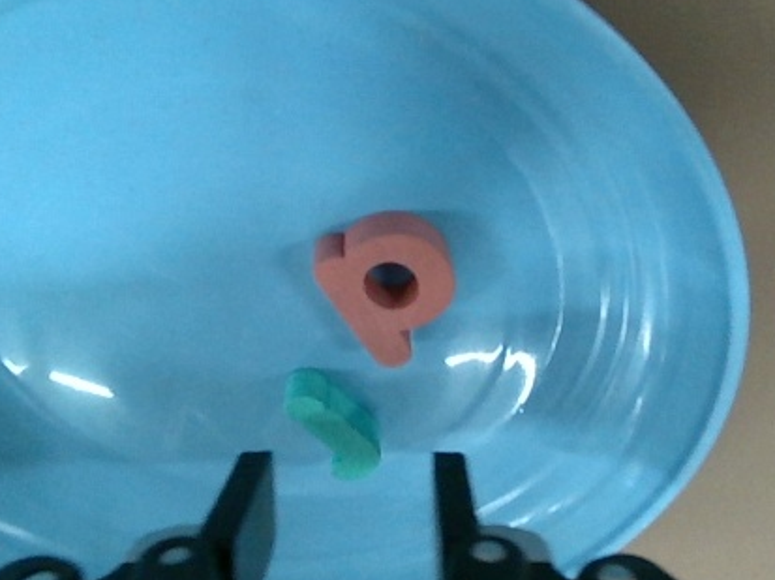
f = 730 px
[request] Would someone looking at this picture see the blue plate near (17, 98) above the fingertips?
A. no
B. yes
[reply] B
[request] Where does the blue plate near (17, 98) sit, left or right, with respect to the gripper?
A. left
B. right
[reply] A
